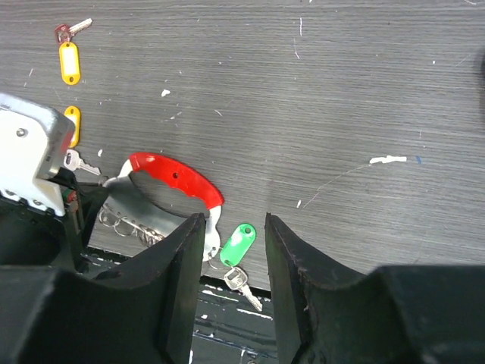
Tap the yellow key at pixel (68, 49) on its right side, camera view. Does the yellow key at pixel (68, 49) end up farther or closer, relative to the green-tagged key at pixel (243, 236)? -> Farther
If the gripper needs to retreat from the yellow key at pixel (68, 49), does it go left or right from the camera's viewpoint? -> Right
